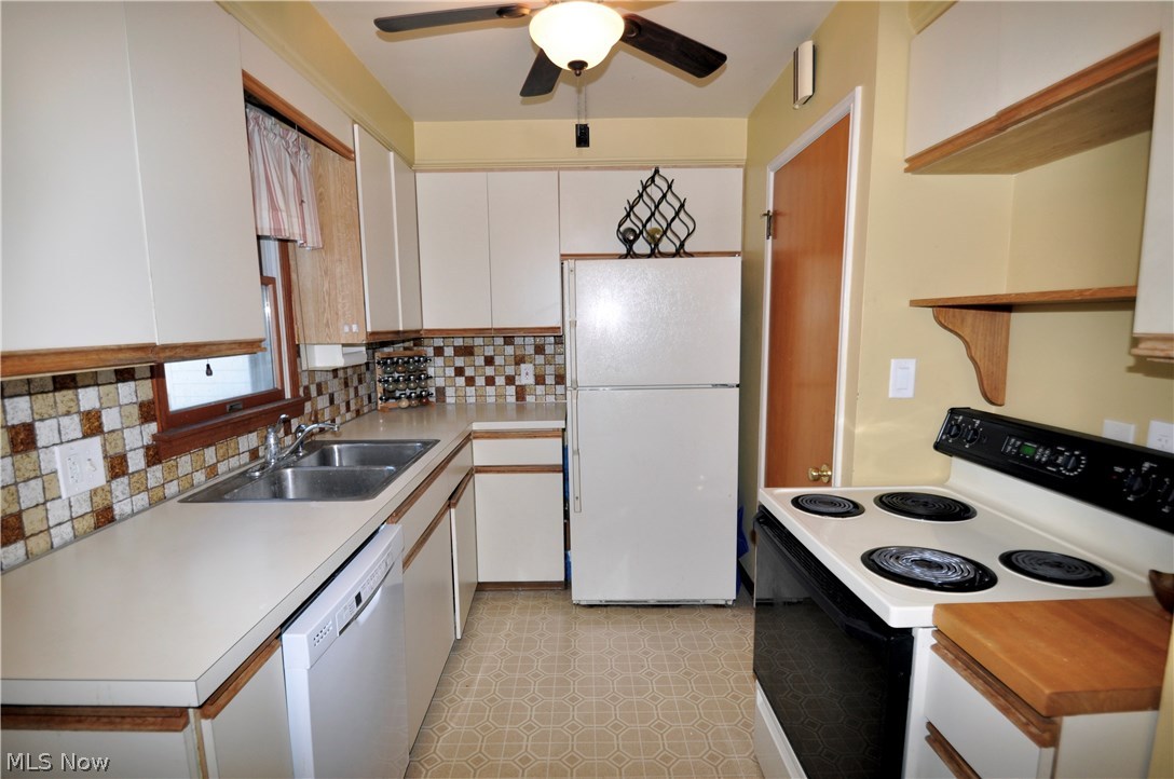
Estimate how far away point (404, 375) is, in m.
3.260
